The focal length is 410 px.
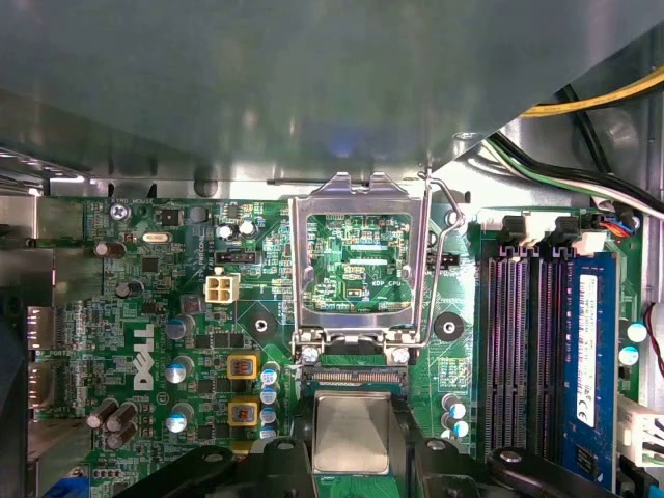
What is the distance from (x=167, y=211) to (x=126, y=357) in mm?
61

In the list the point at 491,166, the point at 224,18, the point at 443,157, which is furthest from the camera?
the point at 491,166

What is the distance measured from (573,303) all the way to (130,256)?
0.173 metres

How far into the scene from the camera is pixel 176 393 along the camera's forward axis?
0.535 ft

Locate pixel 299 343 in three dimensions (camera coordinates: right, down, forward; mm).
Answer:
(-13, 35, 160)

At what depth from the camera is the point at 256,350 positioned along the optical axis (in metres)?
0.163

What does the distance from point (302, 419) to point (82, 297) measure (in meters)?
0.091

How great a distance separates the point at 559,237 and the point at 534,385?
2.34 inches

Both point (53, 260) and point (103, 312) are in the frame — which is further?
point (103, 312)

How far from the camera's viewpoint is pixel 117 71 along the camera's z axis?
65 millimetres

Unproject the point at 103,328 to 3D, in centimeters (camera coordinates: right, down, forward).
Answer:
(-9.1, 3.0, 16.2)

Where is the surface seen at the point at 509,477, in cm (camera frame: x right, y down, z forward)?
(4.2, 5.3, 9.6)

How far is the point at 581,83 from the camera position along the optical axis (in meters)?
0.177

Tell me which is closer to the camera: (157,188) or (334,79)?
(334,79)

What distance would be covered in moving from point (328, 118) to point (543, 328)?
0.125 m

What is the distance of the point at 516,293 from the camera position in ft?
0.530

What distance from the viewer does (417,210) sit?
14.2cm

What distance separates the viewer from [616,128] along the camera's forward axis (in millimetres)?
178

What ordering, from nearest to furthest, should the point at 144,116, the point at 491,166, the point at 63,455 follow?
the point at 144,116 < the point at 63,455 < the point at 491,166

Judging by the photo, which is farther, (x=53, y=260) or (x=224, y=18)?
(x=53, y=260)

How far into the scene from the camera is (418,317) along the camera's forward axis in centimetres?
15.7

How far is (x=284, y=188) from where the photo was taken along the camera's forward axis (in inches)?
6.73

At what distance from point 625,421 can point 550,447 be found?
2.9cm
